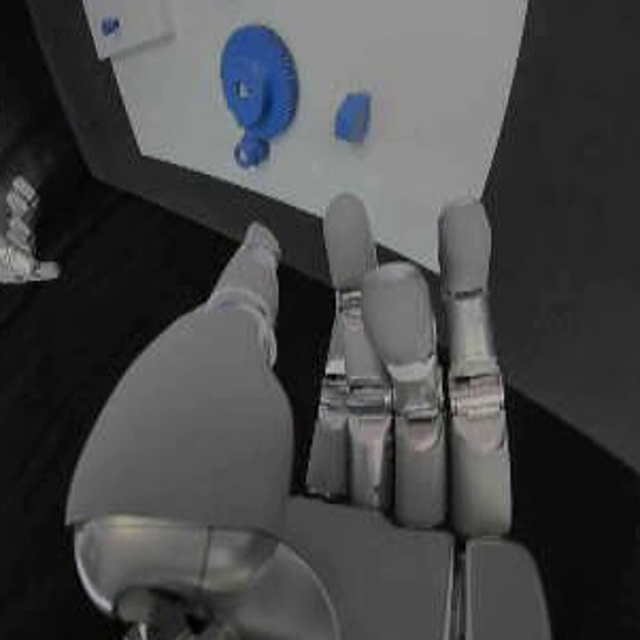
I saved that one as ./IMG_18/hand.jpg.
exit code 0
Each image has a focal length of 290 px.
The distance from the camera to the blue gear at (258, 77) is 14.5 cm.
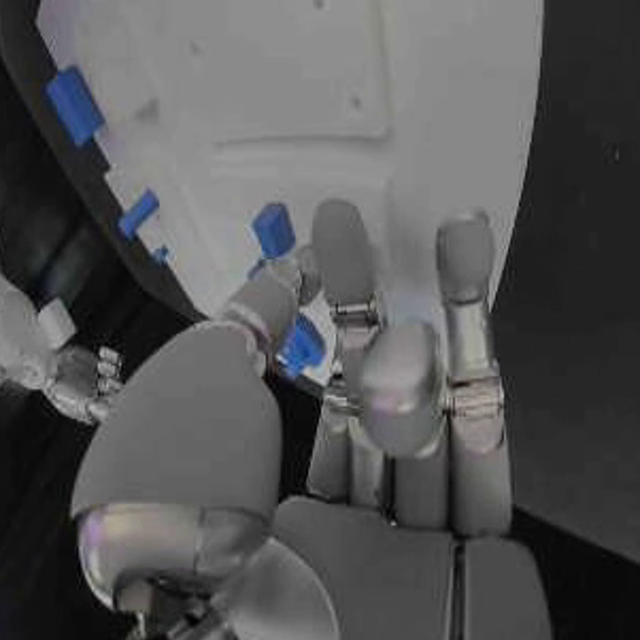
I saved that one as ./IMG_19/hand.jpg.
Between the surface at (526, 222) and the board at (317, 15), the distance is 9.8 cm.
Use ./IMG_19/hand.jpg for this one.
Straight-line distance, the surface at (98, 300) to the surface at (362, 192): 141.9 cm.
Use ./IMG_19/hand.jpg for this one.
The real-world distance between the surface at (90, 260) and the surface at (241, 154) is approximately 124.5 cm.
